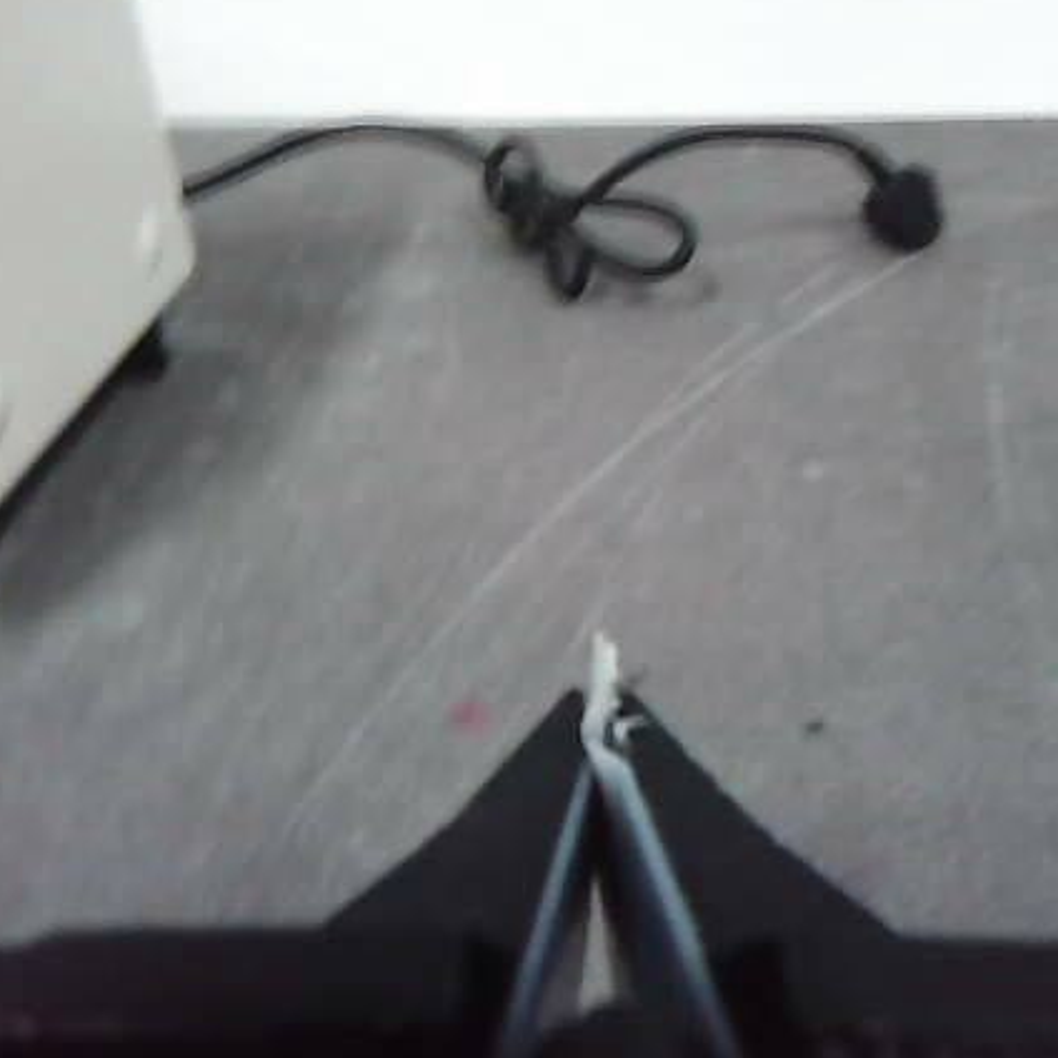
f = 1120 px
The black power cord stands 4 cm high.
